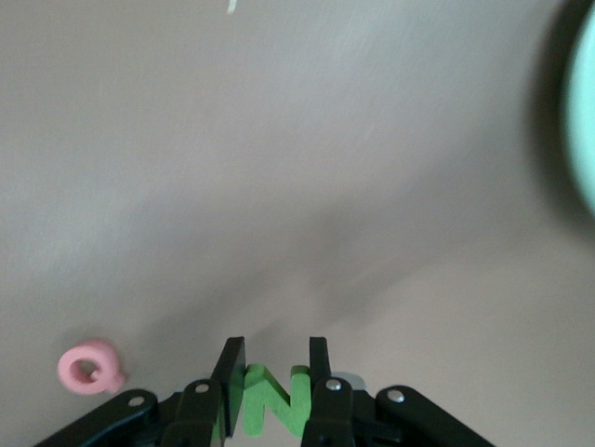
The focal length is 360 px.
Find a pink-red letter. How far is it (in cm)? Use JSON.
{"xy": [87, 370], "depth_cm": 22.3}
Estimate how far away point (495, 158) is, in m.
0.203
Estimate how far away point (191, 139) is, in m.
0.197
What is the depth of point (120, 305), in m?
0.216
